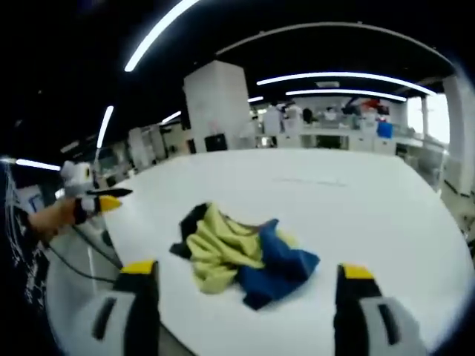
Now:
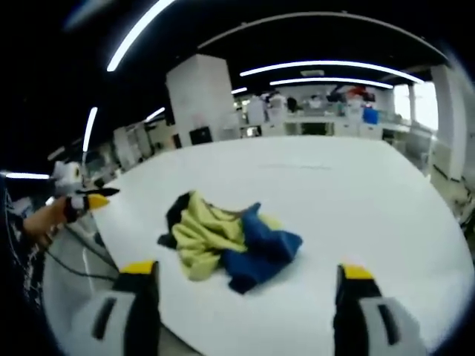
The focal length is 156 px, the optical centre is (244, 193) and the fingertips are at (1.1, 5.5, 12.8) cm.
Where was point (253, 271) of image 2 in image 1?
[269, 288]
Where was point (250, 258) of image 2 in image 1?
[267, 275]
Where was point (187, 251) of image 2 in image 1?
[202, 264]
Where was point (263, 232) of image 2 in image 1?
[282, 250]
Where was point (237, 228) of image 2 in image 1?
[255, 243]
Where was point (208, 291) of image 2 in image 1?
[222, 305]
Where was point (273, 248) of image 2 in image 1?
[291, 267]
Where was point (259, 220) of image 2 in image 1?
[278, 237]
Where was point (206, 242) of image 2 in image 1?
[222, 255]
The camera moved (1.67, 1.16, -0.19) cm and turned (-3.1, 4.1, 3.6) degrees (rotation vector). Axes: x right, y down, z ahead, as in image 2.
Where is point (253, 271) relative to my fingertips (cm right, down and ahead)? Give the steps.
Same point in image 1: (269, 288)
Lens distortion: too large to triangulate
Depth by eye ≈ 19.3 cm
Right of the camera ≈ 1.2 cm
Down from the camera ≈ 10.6 cm
From the fingertips = (right, down, depth) - fingertips = (1.2, 10.6, 19.3) - (1.1, 5.5, 12.8) = (0.1, 5.1, 6.5) cm
Is that point where the fingertips would close? no
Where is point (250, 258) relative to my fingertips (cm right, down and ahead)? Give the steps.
Same point in image 1: (267, 275)
Lens distortion: too large to triangulate
Depth by eye ≈ 21.2 cm
Right of the camera ≈ 0.8 cm
Down from the camera ≈ 9.5 cm
From the fingertips = (right, down, depth) - fingertips = (0.8, 9.5, 21.2) - (1.1, 5.5, 12.8) = (-0.3, 4.0, 8.4) cm
Is that point where the fingertips would close? no
